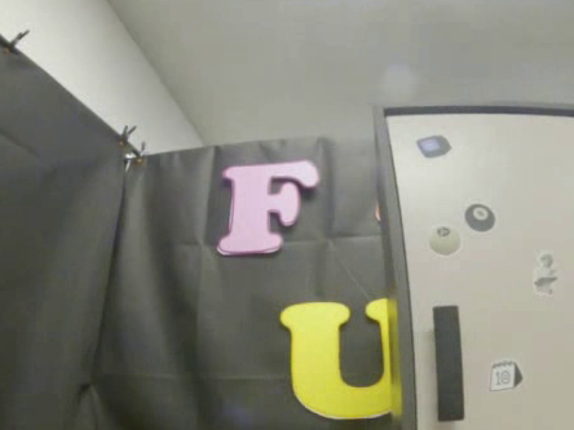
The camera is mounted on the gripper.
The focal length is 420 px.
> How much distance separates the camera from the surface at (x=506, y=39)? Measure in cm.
Roughly 189.5 cm from the viewpoint.
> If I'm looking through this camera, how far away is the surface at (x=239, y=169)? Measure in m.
Close to 1.296 m.
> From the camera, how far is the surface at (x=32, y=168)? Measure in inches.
Somewhere near 37.3 in.
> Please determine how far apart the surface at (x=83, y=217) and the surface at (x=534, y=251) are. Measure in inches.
Best guess: 43.1 in.
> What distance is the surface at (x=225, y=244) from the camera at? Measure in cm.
That's 112.1 cm.
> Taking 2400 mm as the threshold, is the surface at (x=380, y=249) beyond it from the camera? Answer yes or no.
no
